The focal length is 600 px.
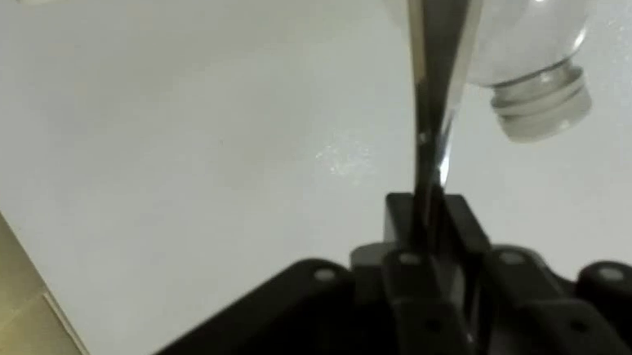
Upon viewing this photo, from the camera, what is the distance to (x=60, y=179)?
0.46 metres

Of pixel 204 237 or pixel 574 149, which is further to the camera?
pixel 204 237

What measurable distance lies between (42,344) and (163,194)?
0.652 feet

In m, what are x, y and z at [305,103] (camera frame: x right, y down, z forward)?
(-0.007, -0.049, 0.392)

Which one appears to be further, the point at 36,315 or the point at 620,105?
the point at 36,315

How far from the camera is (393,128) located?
385 millimetres

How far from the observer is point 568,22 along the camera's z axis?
152 millimetres

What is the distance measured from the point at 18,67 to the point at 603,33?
0.39 meters

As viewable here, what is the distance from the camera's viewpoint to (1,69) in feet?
1.42

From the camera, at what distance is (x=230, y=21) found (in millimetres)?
381

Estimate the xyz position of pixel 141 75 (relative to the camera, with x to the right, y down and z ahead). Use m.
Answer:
(-0.120, -0.070, 0.411)

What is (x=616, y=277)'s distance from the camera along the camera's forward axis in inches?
4.70

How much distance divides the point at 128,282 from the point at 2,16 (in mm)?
223

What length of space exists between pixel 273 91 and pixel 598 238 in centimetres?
22.9

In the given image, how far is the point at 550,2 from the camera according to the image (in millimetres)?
148

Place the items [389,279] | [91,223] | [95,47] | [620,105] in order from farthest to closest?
1. [91,223]
2. [95,47]
3. [620,105]
4. [389,279]

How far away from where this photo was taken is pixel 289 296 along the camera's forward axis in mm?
112

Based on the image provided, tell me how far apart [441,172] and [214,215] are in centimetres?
31.6

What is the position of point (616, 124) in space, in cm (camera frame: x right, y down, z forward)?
(17.6, -3.1, 35.2)

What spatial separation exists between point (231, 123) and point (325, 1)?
0.11 meters

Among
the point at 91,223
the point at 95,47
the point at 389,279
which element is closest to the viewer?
the point at 389,279

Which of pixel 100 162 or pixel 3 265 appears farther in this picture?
pixel 3 265

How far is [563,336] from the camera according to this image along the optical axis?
0.10 meters
